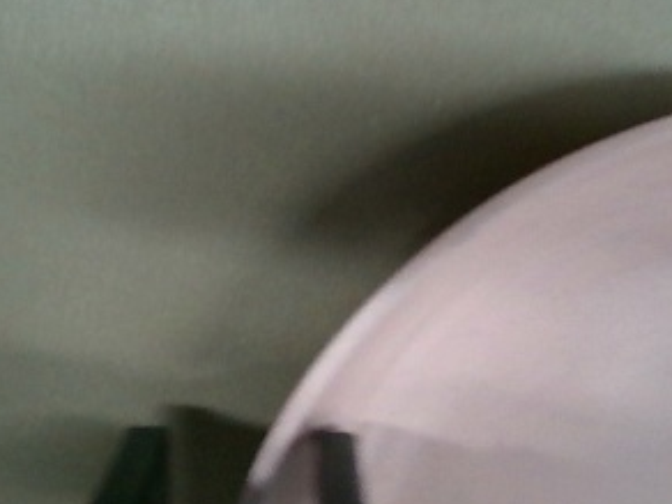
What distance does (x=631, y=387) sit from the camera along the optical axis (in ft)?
0.52

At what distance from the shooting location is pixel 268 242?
0.16m

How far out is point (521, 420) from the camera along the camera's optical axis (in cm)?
15.8

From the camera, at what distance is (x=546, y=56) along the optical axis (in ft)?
0.49

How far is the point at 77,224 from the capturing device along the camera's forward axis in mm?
157

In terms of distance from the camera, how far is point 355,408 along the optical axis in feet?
0.50

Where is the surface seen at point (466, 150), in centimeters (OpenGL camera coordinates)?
(2.2, 1.8, -15.4)

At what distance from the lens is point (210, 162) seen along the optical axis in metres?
0.15

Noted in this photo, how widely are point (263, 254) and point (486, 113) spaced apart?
1.80 inches

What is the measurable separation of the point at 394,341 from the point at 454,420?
1.9cm

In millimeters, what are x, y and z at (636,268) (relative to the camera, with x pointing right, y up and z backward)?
(49, -2, -150)

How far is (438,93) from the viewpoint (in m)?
0.15

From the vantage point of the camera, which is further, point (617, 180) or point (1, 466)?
point (1, 466)

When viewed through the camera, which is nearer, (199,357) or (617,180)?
(617,180)

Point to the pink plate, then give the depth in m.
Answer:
(654, 396), 0.158 m

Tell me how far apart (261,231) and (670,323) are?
71mm

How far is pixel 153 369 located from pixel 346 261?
1.60 inches
